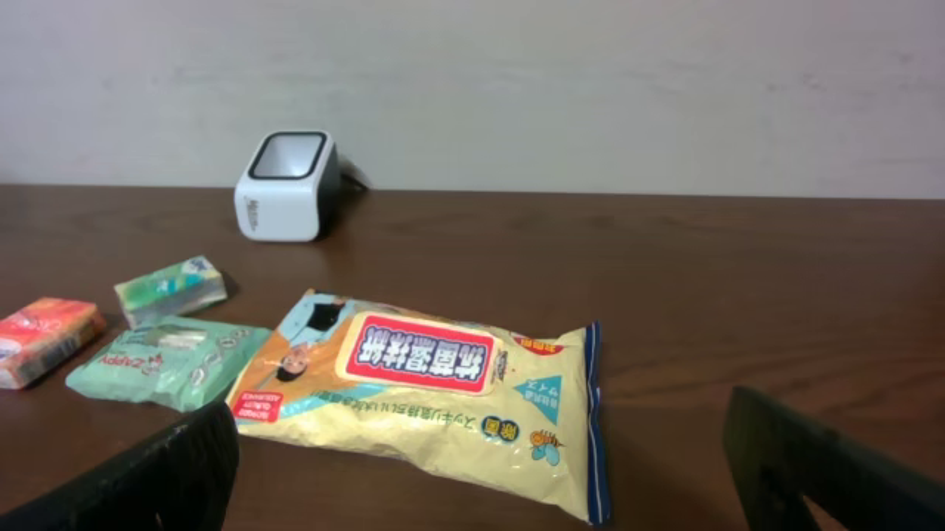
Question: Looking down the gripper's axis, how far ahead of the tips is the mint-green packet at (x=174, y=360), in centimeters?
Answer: 17.8 cm

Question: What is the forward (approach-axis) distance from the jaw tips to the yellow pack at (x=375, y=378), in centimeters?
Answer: 14.7 cm

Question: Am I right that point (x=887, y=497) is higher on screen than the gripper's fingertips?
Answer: no

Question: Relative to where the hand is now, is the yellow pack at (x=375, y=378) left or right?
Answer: left

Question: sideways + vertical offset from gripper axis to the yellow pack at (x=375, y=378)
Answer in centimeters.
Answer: 5.3 cm to the left, then 10.0 cm down

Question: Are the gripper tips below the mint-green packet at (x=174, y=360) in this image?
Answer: yes

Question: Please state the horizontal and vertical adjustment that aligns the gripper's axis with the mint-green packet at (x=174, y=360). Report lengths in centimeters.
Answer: 18.9 cm to the left, then 11.2 cm down

